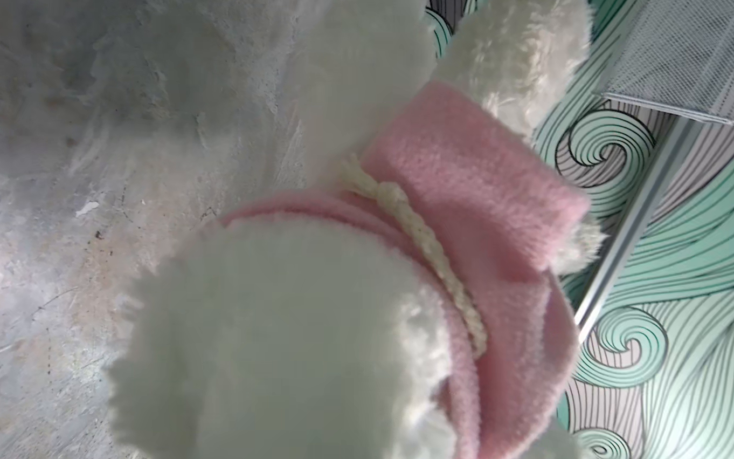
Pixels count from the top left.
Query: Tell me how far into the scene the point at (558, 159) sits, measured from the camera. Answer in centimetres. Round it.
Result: 66 centimetres
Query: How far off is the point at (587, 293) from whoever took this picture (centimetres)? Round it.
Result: 67 centimetres
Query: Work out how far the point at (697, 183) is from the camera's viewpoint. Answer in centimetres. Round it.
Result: 61 centimetres
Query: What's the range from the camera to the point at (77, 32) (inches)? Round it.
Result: 5 inches
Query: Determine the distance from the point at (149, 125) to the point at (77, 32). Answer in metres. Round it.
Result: 0.05 metres
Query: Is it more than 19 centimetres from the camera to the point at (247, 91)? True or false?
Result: true
